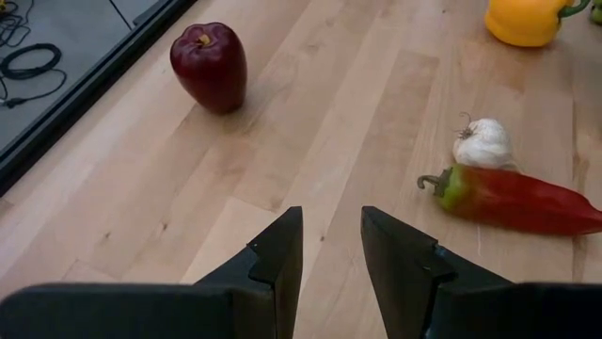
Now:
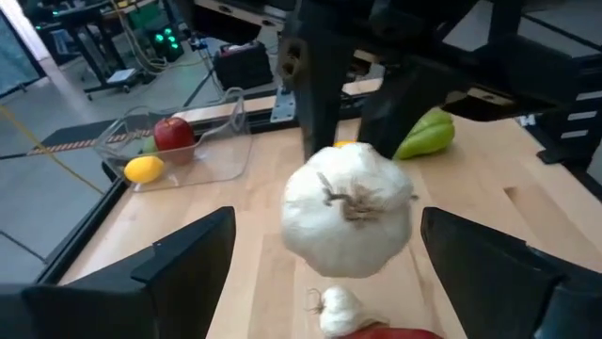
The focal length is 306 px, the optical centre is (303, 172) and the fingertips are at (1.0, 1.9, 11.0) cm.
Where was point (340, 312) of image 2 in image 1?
[492, 143]
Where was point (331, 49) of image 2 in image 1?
out of view
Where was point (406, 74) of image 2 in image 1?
out of view
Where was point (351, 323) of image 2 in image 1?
[497, 159]
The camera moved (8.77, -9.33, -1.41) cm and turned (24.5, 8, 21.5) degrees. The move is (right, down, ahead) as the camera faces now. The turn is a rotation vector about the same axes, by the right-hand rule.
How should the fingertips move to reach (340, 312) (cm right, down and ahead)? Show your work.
Match in image 1: (492, 143)
Lens distortion: small
Without the rotation = (492, 143) rotated by (-24.5, -8, -21.5) degrees = (440, 215)
Disparity in x = 440 − 340 = 100 px
Pixels from centre = 440 − 303 = 137 px
Depth = (focal length × move right − pixels from centre × move ahead) ÷ disparity = (306 × 8.77 − 137 × (-1.41)) ÷ 100 = (2683.62 − (-193.17)) ÷ 100 = 2876.79 ÷ 100 = 28.8 cm
Right of the camera = (x − centre x) × depth ÷ focal length = (340 − 303) × 28.8 ÷ 306 = 3.5 cm
Down from the camera = (y − centre y) × depth ÷ focal length = (312 − 172) × 28.8 ÷ 306 = 13.2 cm
Offset = (right, down, depth) − fingertips = (3.5, 13.2, 28.8) − (1.0, 1.9, 11.0) = (2.5, 11.3, 17.8) cm
If I closed now, would that point be between the fingertips? no
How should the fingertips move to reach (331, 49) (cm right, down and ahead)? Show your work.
Match in image 1: out of view, so can't triangulate
Depth ≈ 12.2 cm
Right of the camera = (x − centre x) × depth ÷ focal length = (331 − 303) × 12.2 ÷ 306 = 1.1 cm
Down from the camera = (y − centre y) × depth ÷ focal length = (49 − 172) × 12.2 ÷ 306 = -4.9 cm
Offset = (right, down, depth) − fingertips = (1.1, -4.9, 12.2) − (1.0, 1.9, 11.0) = (0.1, -6.8, 1.2) cm
If I closed now, would that point be between the fingertips? no
